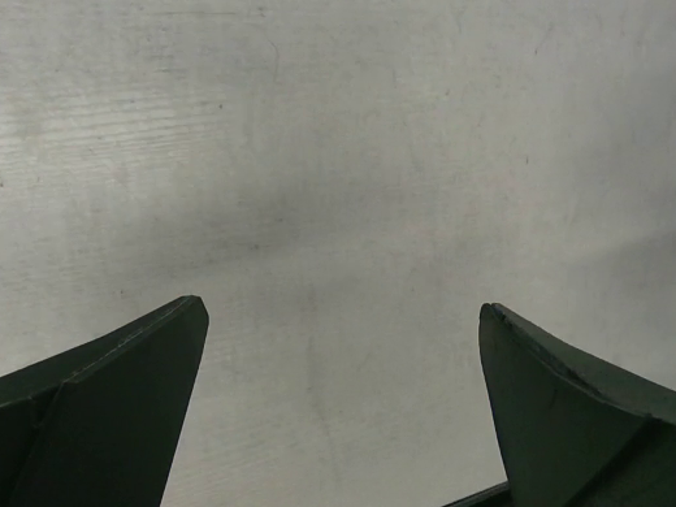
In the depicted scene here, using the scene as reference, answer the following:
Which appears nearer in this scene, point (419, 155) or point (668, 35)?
point (419, 155)

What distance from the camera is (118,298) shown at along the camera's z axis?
258 mm

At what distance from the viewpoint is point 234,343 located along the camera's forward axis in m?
0.279

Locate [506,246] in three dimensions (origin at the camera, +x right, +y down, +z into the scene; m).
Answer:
(0.110, -0.005, 0.330)

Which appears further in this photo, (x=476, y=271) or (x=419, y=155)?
(x=476, y=271)

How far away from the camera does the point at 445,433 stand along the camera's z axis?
1.091 feet

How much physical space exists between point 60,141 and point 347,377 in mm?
195

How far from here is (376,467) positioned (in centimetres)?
31.8

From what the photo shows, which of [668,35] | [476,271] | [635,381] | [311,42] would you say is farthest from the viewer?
[668,35]

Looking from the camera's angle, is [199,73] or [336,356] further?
[336,356]

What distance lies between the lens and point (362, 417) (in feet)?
1.020

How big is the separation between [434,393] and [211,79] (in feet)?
0.746

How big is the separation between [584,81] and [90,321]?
0.333 meters

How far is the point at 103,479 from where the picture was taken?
0.095 meters

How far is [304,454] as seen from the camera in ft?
0.988

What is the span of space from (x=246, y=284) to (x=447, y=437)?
0.170 metres

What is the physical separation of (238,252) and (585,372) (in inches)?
8.25

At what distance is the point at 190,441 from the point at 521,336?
0.726ft

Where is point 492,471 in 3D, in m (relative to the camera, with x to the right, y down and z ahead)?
(0.107, 0.151, 0.349)

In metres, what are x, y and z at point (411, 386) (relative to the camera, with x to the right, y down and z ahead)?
(0.046, 0.084, 0.319)

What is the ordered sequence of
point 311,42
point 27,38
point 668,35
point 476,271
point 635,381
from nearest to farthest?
point 635,381, point 27,38, point 311,42, point 476,271, point 668,35

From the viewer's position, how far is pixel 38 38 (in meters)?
0.233

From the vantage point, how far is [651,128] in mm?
359
